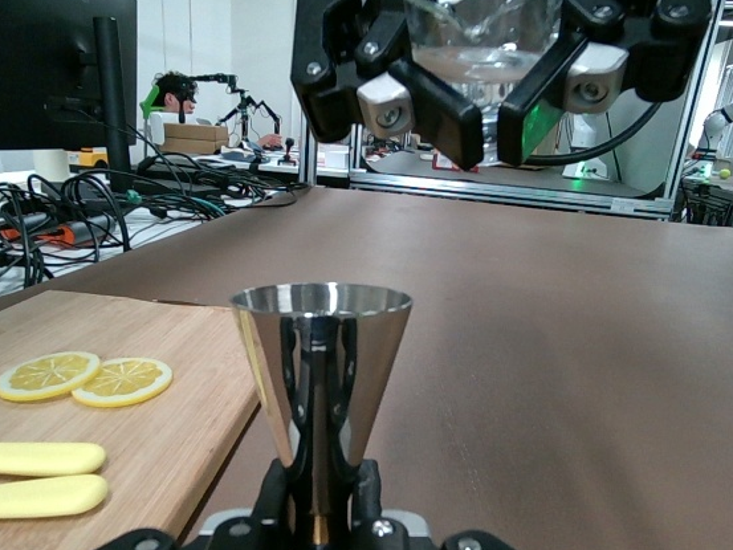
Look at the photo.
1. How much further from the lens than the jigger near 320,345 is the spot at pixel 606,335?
about 397mm
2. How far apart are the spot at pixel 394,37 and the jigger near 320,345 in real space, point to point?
about 164mm
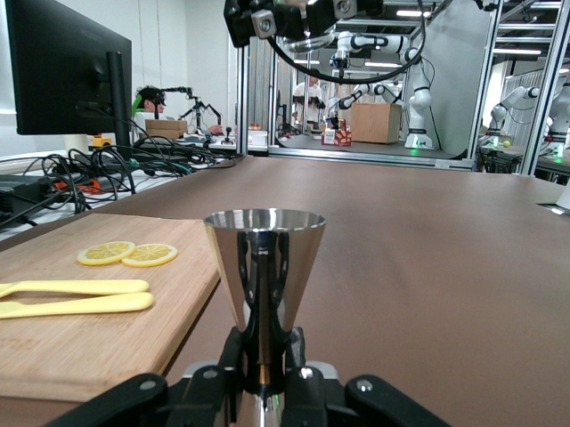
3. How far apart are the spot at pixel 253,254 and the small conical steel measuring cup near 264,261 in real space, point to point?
about 5mm
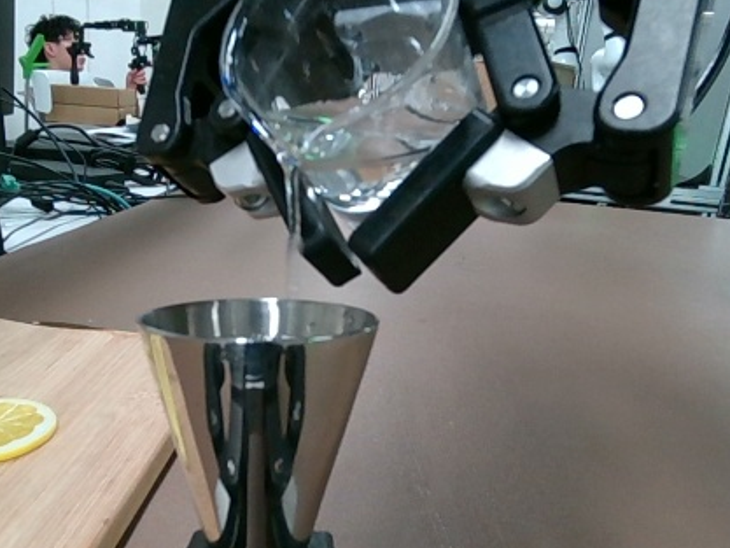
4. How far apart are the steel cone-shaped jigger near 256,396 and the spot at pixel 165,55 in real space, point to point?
about 133mm
